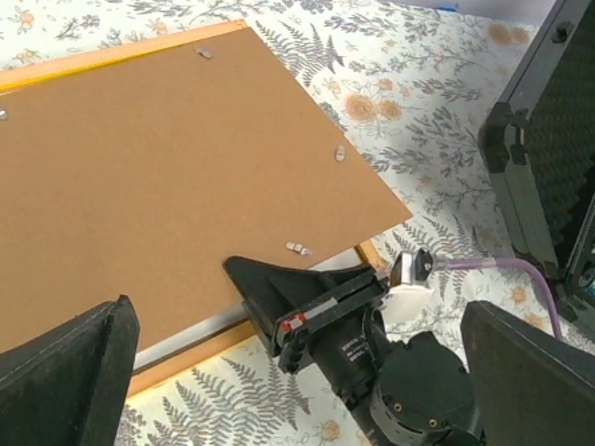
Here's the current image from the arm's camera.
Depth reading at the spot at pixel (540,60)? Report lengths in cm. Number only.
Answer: 57.7
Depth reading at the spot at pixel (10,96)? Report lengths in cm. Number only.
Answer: 54.6
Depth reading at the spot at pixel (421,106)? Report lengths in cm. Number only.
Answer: 73.6
